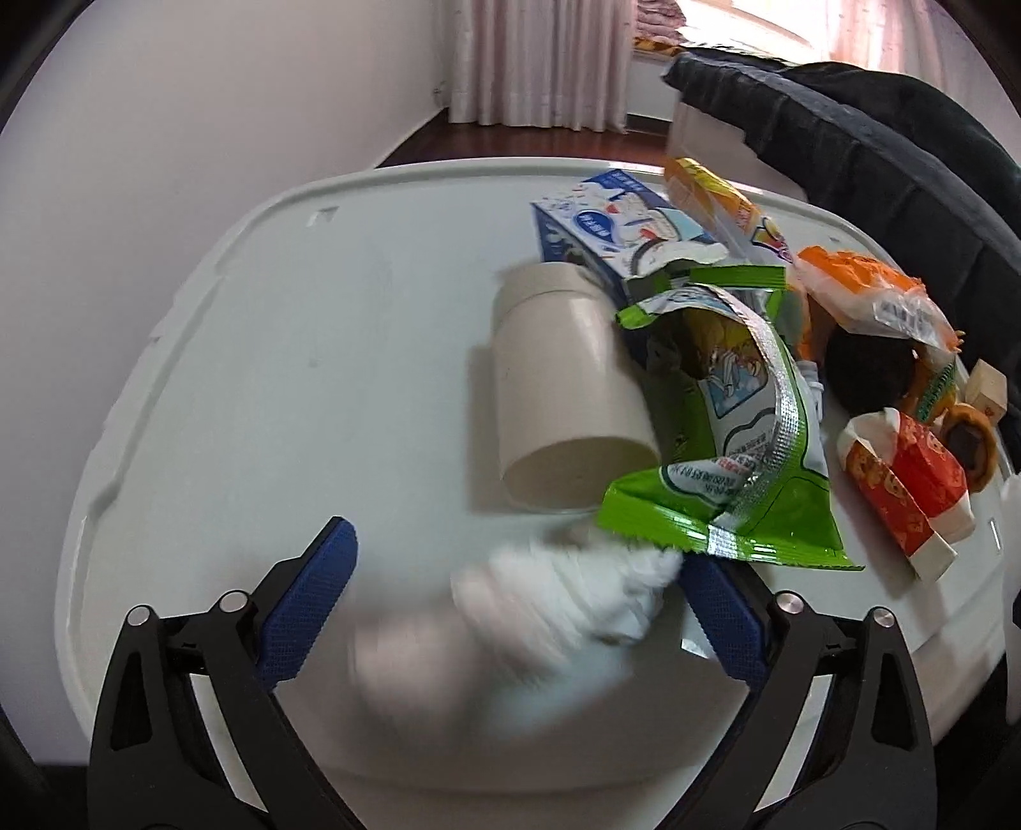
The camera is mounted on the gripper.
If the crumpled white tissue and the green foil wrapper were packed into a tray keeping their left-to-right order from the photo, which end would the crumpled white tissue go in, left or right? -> left
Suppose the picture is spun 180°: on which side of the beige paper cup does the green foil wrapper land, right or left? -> left
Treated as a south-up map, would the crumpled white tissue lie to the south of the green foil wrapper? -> no
